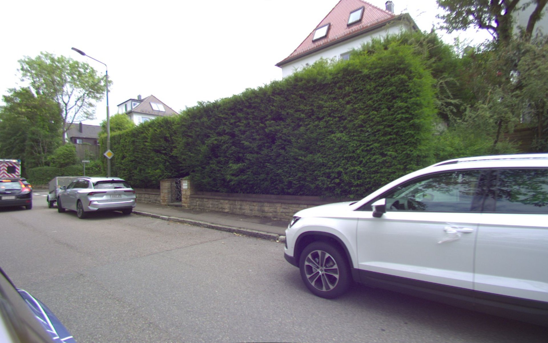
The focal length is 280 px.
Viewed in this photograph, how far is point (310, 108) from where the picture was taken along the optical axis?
756 centimetres

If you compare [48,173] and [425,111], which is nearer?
[425,111]

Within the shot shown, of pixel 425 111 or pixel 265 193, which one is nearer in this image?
pixel 425 111

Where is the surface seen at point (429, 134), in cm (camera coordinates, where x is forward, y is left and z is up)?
(594, -333, 74)

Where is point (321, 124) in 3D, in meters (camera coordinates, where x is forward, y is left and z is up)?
(7.48, -1.35, 1.17)

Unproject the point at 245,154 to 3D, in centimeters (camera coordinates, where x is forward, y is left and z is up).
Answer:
(933, 80, 51)

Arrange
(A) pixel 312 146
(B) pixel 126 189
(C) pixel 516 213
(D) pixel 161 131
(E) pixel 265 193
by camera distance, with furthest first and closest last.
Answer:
(D) pixel 161 131 → (B) pixel 126 189 → (E) pixel 265 193 → (A) pixel 312 146 → (C) pixel 516 213

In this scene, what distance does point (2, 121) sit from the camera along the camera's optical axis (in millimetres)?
36699

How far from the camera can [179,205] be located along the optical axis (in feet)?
39.0

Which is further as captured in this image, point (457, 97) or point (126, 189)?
point (126, 189)

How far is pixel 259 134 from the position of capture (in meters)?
8.87

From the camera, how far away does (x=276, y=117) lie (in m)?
8.57

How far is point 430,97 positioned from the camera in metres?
6.06

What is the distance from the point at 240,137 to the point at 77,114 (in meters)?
31.8

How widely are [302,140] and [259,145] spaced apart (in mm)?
1625

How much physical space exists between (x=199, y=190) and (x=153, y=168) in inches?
119

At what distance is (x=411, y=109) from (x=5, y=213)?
15.9m

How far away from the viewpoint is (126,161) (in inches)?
586

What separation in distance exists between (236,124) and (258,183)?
6.85 feet

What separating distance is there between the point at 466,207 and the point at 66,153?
36.8 m

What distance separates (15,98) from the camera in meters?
35.1

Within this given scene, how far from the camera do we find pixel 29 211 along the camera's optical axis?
12.5 m

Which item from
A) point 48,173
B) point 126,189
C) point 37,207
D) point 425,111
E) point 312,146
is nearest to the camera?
point 425,111
